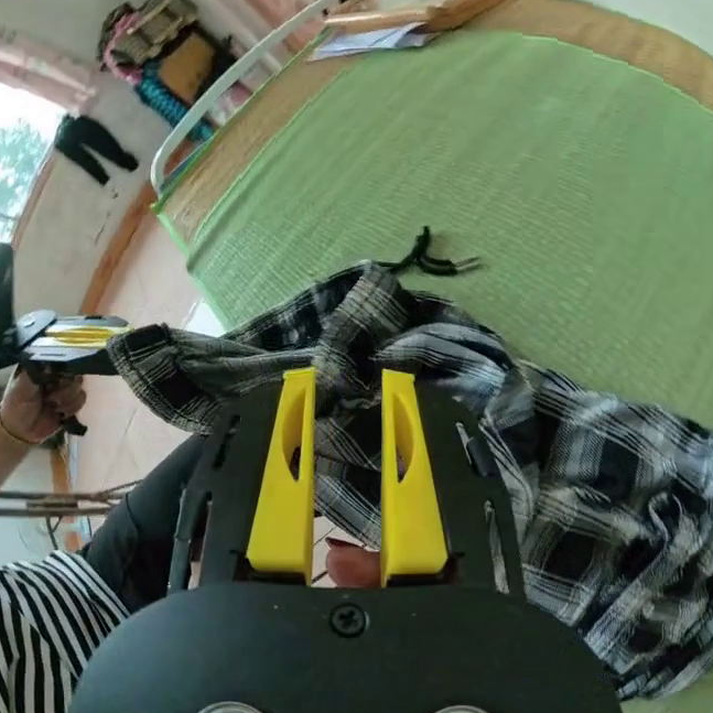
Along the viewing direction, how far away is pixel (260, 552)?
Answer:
5.6 cm
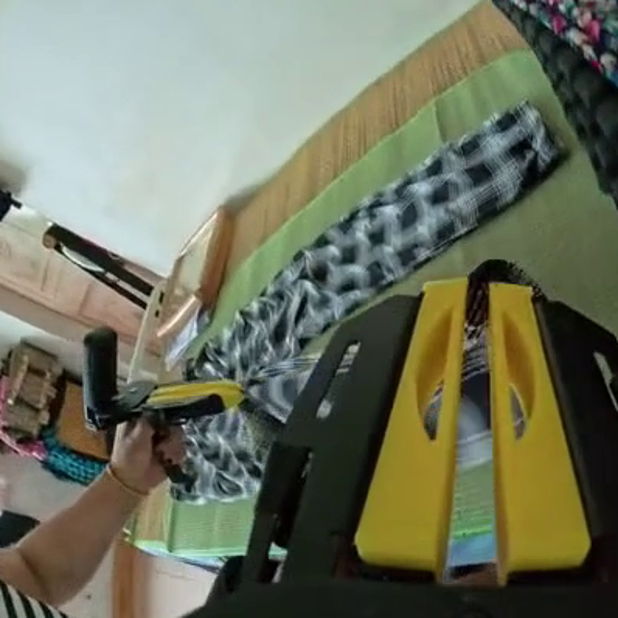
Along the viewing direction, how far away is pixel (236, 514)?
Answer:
77.6 cm
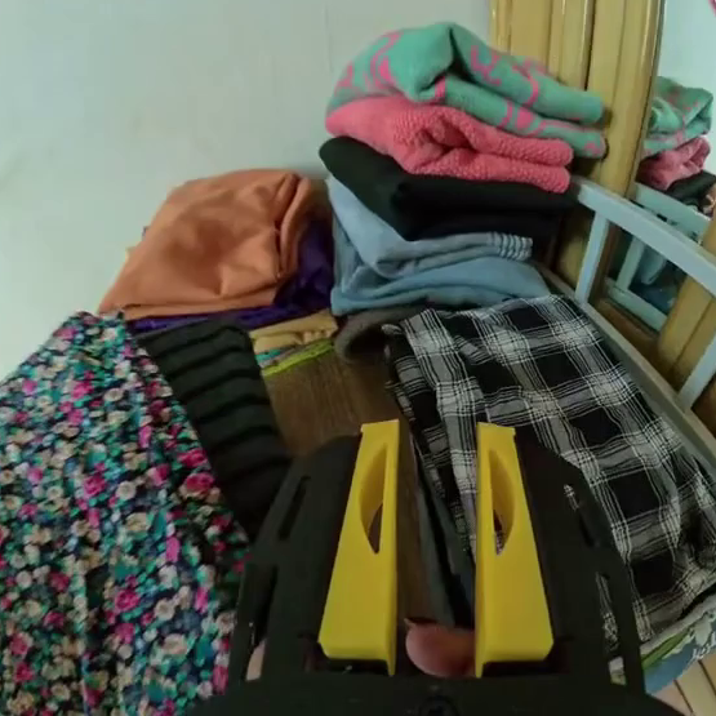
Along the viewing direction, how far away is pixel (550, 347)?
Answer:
36.7 cm
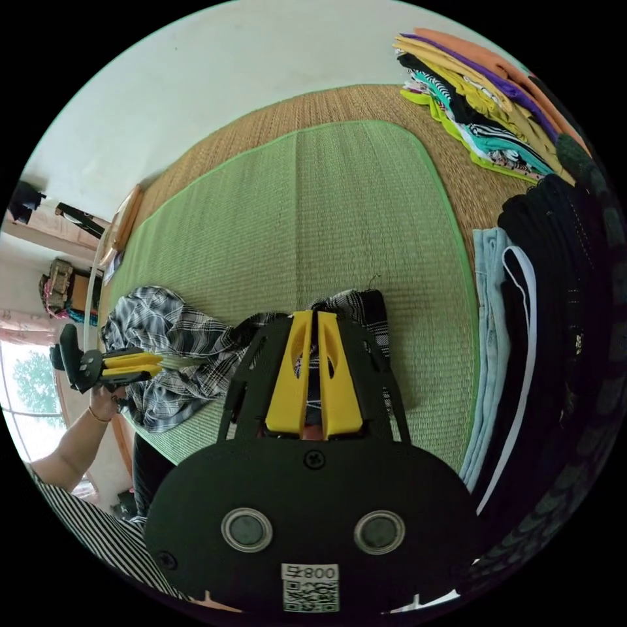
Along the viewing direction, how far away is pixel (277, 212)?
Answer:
24.9 cm
